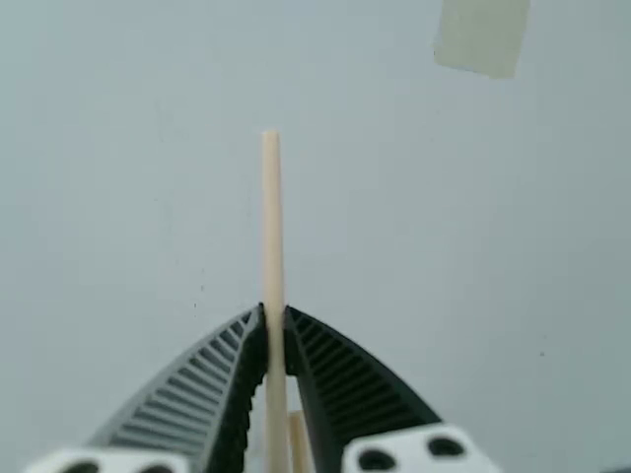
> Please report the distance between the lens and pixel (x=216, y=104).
0.238m
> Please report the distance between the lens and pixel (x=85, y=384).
0.277m
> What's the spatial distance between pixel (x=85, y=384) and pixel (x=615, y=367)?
0.400m
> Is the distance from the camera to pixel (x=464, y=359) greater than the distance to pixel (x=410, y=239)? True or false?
True
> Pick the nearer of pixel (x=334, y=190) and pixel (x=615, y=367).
Pixel (x=334, y=190)
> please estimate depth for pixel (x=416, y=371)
0.331m
